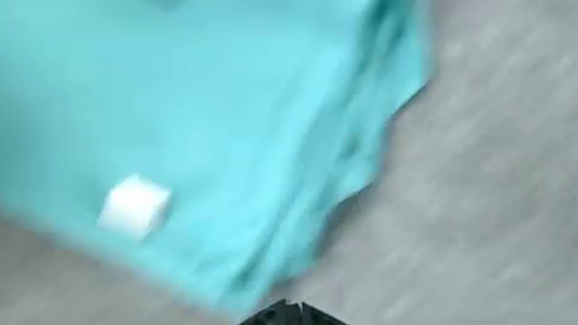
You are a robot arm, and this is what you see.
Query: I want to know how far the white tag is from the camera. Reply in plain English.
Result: Maybe 21.6 centimeters.
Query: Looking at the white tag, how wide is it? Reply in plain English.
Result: 2.2 centimeters
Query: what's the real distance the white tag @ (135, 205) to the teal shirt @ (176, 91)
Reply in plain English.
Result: About 4.7 centimeters apart.
